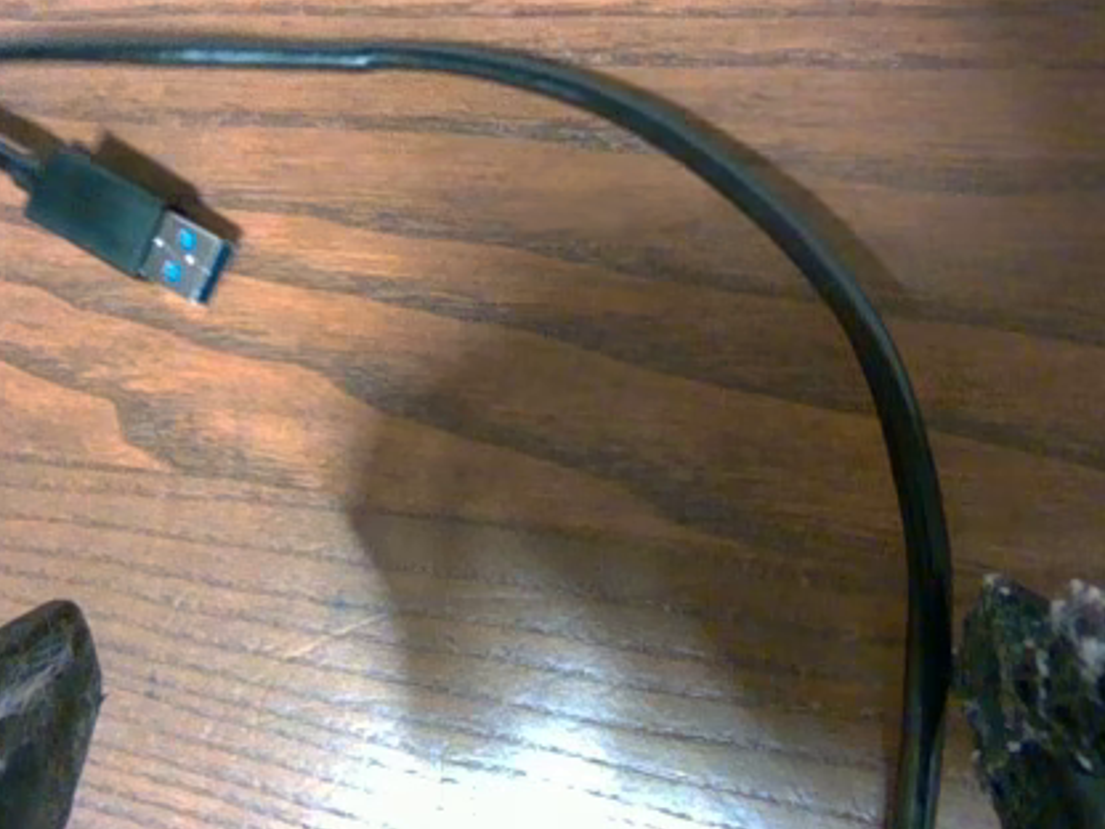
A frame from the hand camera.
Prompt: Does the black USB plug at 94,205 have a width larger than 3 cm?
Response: no

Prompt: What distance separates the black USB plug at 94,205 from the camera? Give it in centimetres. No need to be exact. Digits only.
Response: 16

